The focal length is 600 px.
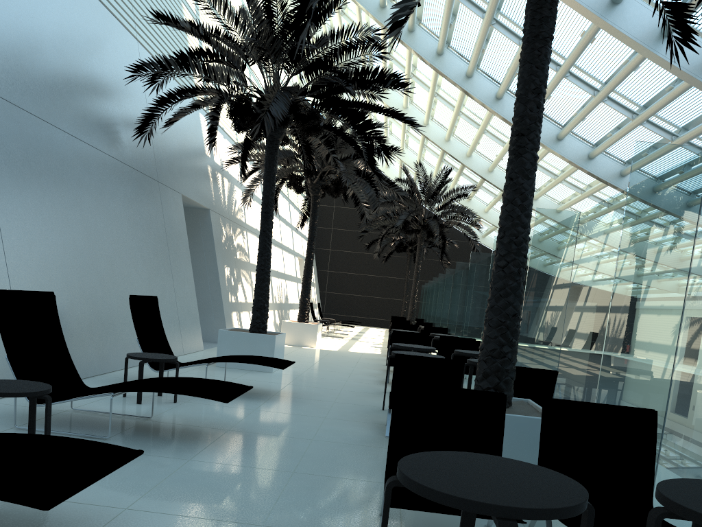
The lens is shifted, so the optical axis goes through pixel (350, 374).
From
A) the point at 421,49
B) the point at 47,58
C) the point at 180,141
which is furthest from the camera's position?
the point at 421,49

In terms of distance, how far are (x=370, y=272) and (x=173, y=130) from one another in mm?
23013

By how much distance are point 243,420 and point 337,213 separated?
98.5 feet

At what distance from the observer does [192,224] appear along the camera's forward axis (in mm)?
14482

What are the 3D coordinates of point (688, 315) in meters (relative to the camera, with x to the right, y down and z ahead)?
(2.35, -0.41, 4.16)

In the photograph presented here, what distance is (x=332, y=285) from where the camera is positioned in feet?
115

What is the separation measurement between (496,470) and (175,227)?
10.9 metres

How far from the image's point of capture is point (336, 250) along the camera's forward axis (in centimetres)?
3487

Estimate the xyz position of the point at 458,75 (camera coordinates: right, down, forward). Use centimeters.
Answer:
(282, -781, 1562)

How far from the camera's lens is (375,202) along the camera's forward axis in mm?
15440

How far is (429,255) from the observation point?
34.6 metres

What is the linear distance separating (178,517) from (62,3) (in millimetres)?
8272

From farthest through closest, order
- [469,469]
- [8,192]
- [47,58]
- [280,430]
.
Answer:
1. [47,58]
2. [8,192]
3. [280,430]
4. [469,469]

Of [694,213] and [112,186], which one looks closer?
[694,213]

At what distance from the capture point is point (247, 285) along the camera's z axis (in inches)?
685

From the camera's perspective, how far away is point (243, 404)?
23.5 ft

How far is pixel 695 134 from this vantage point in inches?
467

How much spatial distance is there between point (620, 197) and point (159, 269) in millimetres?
7901

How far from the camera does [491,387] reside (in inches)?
190

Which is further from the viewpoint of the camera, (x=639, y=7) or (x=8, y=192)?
(x=639, y=7)

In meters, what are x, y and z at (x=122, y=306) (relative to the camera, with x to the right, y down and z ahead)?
(-3.50, -1.05, 9.15)

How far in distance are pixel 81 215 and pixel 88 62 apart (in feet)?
8.39

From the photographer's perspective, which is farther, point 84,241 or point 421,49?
point 421,49
